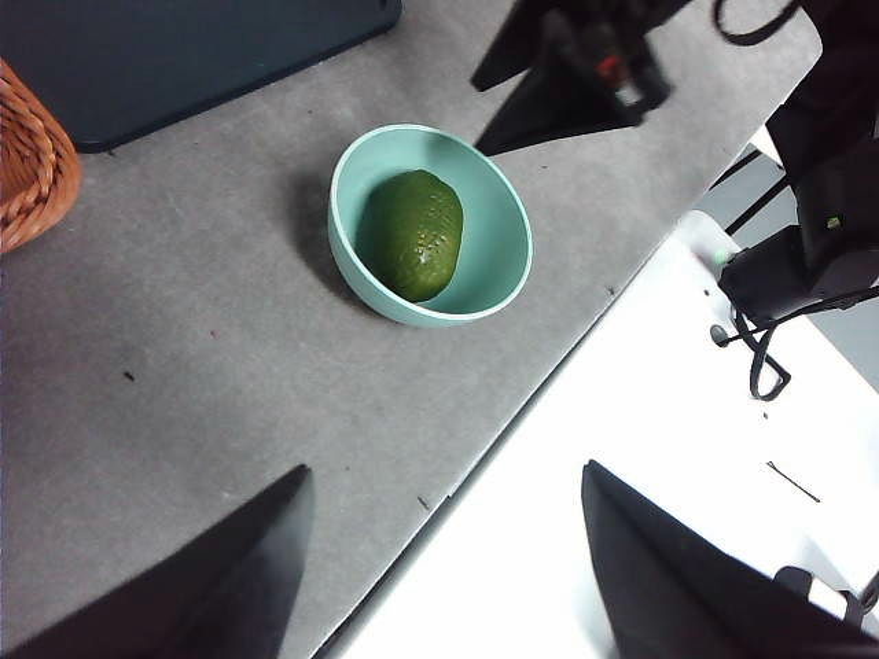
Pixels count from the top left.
> How far are the tips of the gripper jaws from the bowl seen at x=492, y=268?
260 millimeters
> How far should you strafe to line up with the brown wicker basket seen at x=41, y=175?
Left by 162 millimeters
> How far to go forward till I'm level with the brown wicker basket?
148 millimeters
